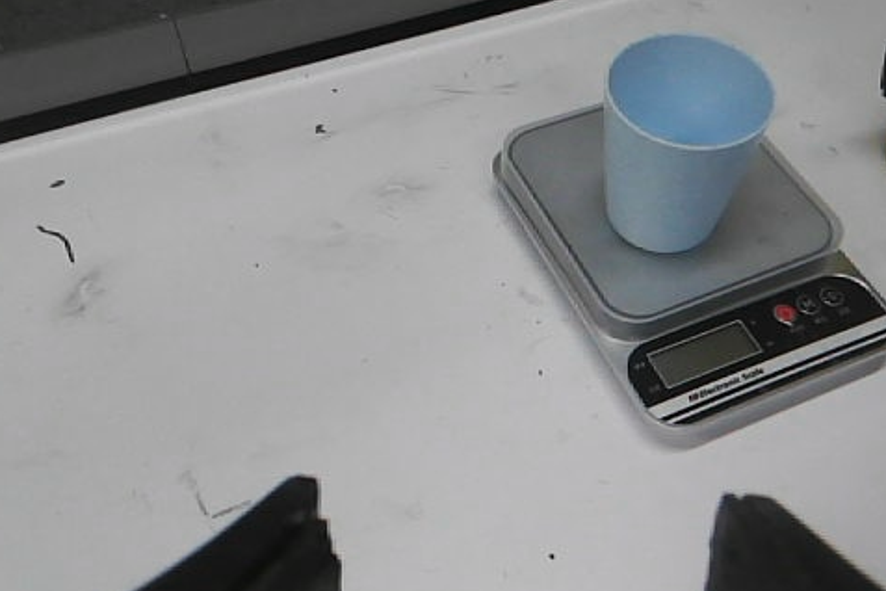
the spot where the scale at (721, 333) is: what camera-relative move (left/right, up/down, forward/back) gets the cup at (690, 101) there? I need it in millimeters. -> Right 16 millimeters, down 113 millimeters, forward 3 millimeters.
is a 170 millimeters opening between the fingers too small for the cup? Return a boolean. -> False
